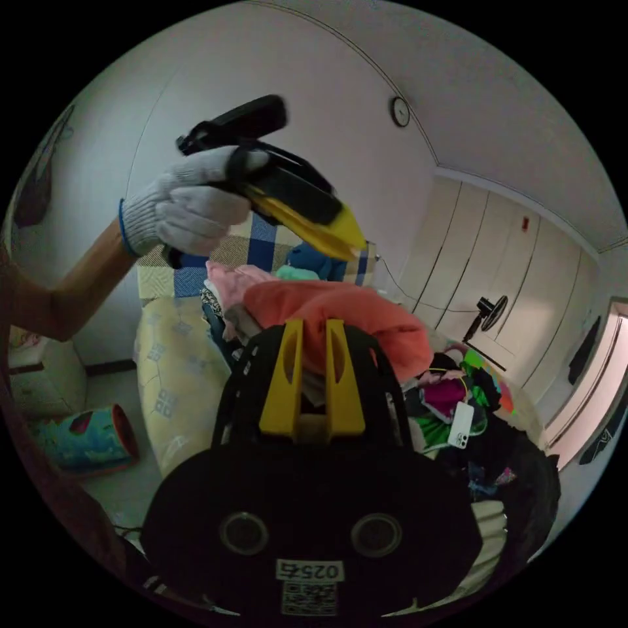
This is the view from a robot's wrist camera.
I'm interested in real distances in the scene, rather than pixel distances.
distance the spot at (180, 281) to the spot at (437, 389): 121.1 cm
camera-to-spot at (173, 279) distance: 71.2 cm
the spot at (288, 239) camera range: 104.0 cm
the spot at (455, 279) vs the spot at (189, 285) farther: The spot at (455, 279)
